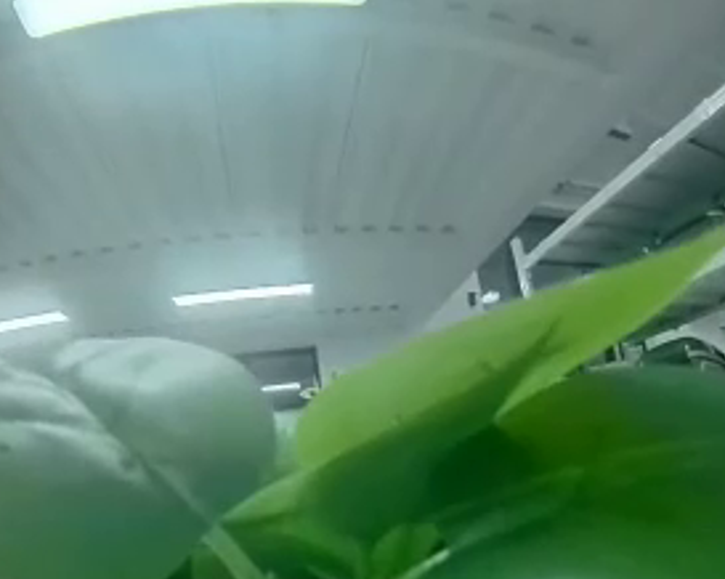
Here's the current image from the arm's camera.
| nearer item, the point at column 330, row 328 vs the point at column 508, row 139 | the point at column 508, row 139 |
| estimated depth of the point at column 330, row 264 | 3.78 m |
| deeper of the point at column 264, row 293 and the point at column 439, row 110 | the point at column 264, row 293 |
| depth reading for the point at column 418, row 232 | 3.50 m |
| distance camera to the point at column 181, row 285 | 3.61 m |
